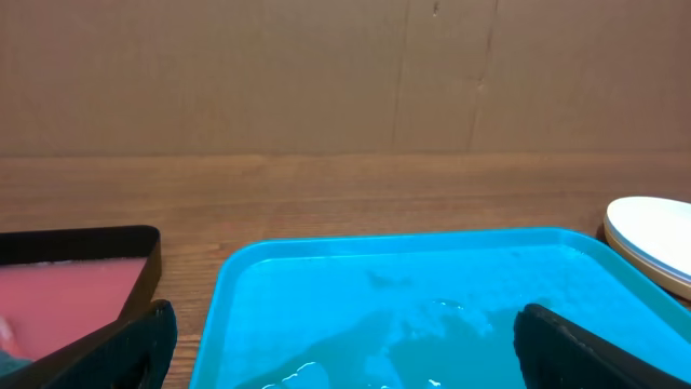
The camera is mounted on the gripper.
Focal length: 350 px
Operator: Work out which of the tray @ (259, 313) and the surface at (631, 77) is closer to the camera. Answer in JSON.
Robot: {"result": "tray @ (259, 313)"}
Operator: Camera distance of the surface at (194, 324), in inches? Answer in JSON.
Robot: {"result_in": 12}
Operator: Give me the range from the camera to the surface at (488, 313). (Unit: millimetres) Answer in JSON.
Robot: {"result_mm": 312}
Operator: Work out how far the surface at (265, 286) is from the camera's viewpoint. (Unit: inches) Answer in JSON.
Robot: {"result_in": 13}
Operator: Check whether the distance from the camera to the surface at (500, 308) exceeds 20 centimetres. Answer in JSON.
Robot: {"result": true}
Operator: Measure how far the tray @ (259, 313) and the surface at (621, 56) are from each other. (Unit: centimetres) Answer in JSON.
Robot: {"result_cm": 71}
